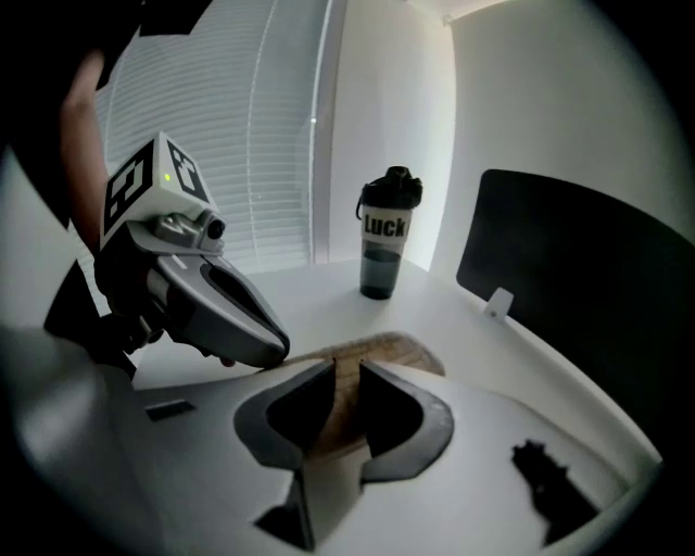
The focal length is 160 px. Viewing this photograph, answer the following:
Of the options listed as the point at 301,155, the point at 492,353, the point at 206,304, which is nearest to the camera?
the point at 206,304

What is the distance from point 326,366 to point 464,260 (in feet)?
1.11

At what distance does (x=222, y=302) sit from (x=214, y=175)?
0.41m

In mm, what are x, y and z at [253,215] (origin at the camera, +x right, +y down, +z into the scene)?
(-244, -161, 370)

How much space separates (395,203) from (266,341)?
221mm

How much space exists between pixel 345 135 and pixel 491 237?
0.41m

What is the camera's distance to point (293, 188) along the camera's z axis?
0.38 m

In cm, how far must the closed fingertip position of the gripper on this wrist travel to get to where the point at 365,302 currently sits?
18.8

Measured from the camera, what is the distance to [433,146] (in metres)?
0.41

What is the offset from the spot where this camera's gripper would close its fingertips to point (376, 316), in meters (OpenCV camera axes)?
(0.051, 0.009, 0.151)

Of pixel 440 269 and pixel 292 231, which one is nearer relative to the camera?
pixel 292 231

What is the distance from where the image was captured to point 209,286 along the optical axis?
0.09 m

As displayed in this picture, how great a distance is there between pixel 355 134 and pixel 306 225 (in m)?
0.28

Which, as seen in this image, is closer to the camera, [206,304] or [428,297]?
[206,304]

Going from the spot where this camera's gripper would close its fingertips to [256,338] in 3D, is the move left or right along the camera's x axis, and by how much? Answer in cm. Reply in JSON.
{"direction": "left", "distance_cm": 5.0}

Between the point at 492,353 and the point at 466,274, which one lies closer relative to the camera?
the point at 492,353

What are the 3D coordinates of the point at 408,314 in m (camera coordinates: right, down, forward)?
(0.101, 0.061, 0.264)

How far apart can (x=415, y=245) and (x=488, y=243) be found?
33.3 cm

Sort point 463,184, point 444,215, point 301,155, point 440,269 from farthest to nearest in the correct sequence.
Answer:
point 440,269 → point 444,215 → point 463,184 → point 301,155

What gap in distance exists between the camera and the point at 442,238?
1.715 feet

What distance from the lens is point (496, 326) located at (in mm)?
227

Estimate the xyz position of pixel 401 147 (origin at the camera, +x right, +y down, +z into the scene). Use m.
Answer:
(0.154, -0.384, 0.392)

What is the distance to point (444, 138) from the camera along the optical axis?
399mm

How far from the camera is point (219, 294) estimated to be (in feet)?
0.30

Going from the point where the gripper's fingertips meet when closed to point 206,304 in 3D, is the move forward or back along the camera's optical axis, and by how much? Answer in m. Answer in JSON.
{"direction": "back", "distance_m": 0.034}

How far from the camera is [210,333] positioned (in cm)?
7.5

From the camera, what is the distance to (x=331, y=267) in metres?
0.42
